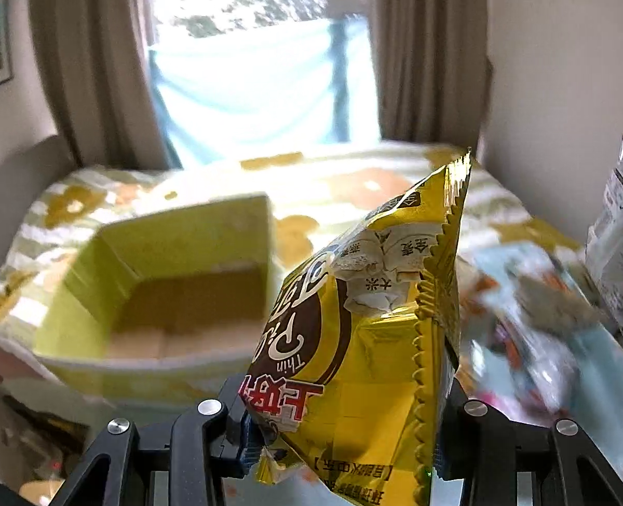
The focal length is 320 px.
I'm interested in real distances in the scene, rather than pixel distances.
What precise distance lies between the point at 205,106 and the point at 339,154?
73.5cm

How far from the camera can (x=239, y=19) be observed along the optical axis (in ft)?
3.85

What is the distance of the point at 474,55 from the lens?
1.06m

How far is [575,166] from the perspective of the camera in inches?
28.70

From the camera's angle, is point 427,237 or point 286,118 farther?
point 286,118

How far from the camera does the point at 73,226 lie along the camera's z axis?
93.8 cm

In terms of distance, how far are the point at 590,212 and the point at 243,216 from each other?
3.214ft

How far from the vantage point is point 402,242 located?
8.8cm

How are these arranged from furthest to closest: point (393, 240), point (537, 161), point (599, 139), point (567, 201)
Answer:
point (537, 161) → point (567, 201) → point (599, 139) → point (393, 240)

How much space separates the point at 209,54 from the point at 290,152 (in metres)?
0.66

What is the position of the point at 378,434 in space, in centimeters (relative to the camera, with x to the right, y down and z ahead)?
(1.4, 4.0, 6.2)

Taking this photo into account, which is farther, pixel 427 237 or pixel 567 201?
pixel 567 201

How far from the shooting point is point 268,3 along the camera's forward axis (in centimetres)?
113.9

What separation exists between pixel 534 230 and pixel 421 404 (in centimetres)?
87.5

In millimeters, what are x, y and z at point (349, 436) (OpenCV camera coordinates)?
(8, 43, 65)

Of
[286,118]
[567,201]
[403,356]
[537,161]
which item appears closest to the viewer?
[403,356]

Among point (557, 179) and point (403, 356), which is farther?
point (557, 179)

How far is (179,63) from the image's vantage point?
123.8cm

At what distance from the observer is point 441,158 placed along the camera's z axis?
1.15 m

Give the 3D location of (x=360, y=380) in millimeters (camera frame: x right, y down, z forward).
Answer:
(11, 30, 71)

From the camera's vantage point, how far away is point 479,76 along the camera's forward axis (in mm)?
1102

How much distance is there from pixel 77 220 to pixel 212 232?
36.87 inches

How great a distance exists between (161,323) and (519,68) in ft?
4.52
